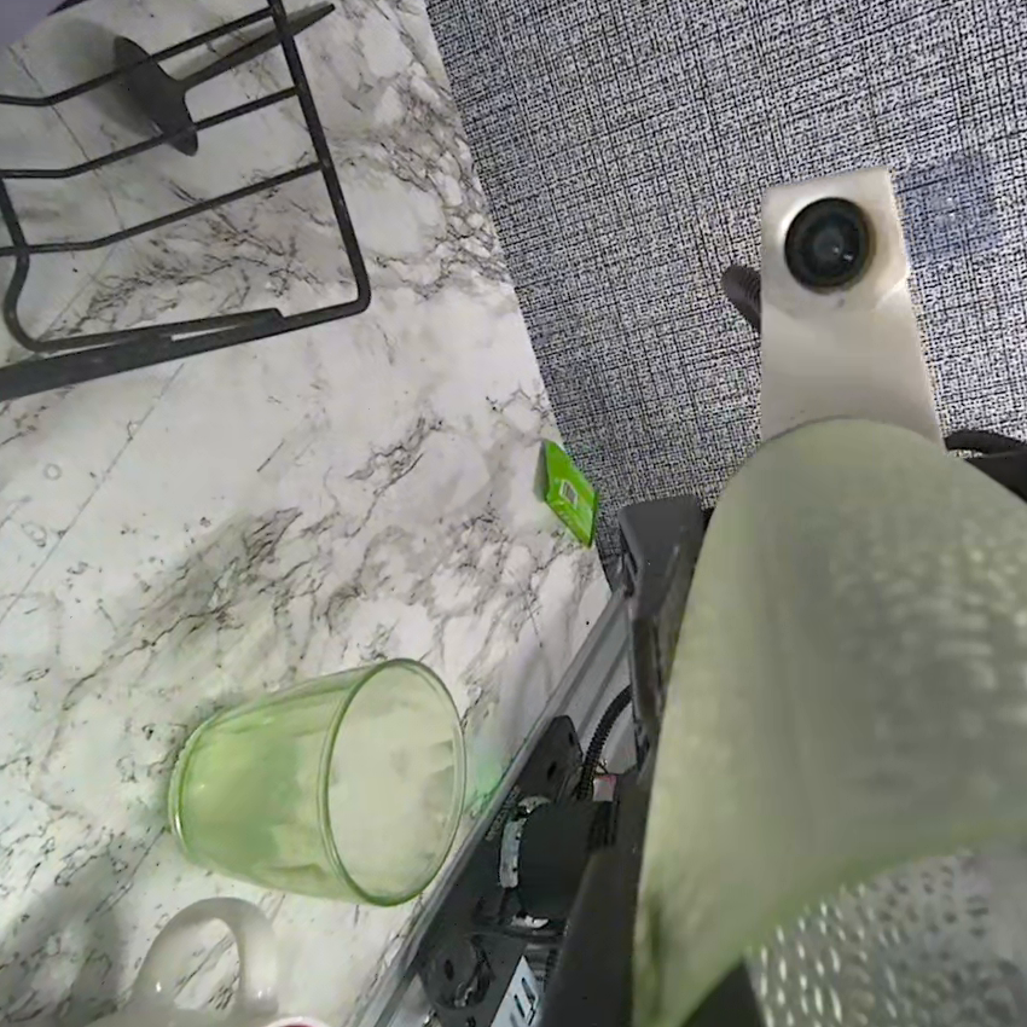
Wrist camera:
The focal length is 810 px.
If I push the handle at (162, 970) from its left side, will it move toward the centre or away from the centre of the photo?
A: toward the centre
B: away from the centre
A
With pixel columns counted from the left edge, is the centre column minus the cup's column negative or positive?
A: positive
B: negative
A
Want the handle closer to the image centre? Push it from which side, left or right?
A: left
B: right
A
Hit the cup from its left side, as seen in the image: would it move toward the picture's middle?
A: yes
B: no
A
